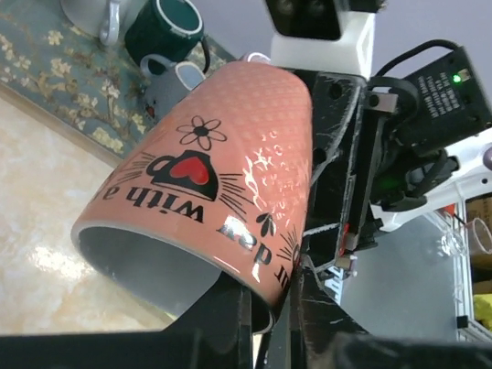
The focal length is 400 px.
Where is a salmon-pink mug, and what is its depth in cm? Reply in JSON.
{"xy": [194, 214], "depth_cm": 10.6}
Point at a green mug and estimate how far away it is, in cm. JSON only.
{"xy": [165, 34], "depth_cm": 52.2}
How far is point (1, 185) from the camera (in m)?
0.412
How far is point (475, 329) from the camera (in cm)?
89.7
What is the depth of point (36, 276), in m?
0.405
